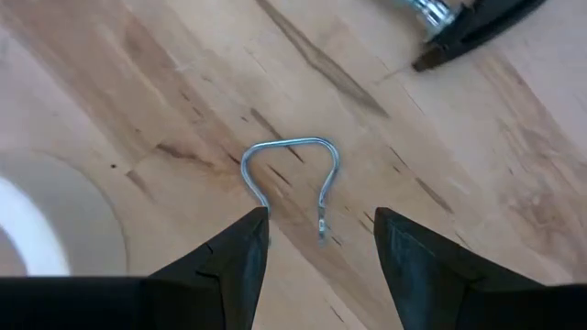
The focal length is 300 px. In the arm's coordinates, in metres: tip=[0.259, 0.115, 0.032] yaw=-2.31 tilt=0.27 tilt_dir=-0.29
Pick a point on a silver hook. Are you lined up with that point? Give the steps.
Silver hook: at (321, 141)
Where the gripper would land: (325, 195)
Offset right in the picture ≈ -0.002 m
Offset up in the picture ≈ 0.026 m
Picture right, in the arm's axes = (cos(yaw), sin(yaw)) = (cos(-2.31), sin(-2.31)) = (-0.674, -0.739)
Picture up, in the arm's axes = (-sin(yaw), cos(yaw)) = (0.739, -0.674)
Move = offset right * picture right + offset up * picture up = -0.002 * (-0.674, -0.739) + 0.026 * (0.739, -0.674) = (0.021, -0.016) m
Target = tip + move = (0.259, 0.115) + (0.021, -0.016) = (0.280, 0.099) m
Distance to move = sqrt(0.021^2 + (-0.016)^2) = 0.026 m
Lined up (within 0.02 m)? 0.026 >= 0.02, so no
